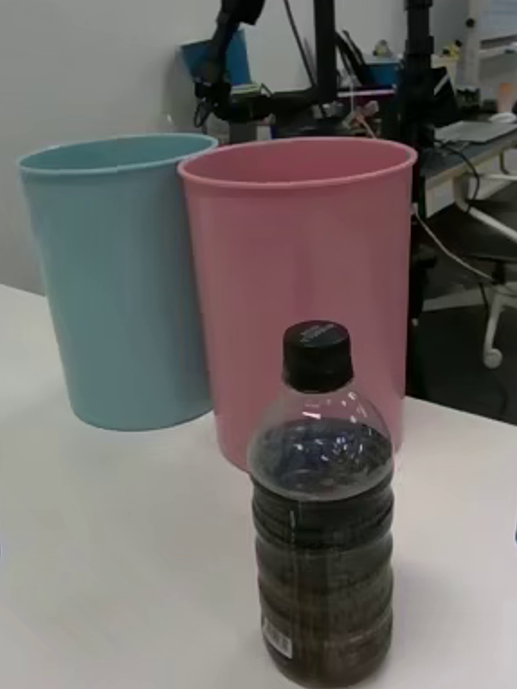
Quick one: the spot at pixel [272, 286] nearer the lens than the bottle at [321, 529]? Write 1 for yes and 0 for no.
0

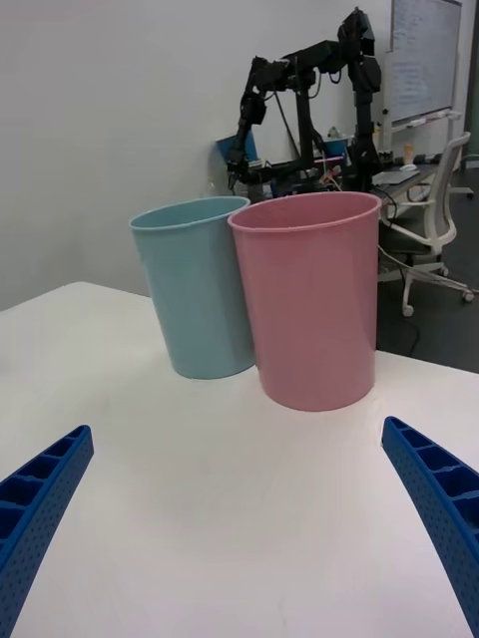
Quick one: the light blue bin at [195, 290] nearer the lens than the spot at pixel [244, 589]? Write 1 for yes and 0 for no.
0

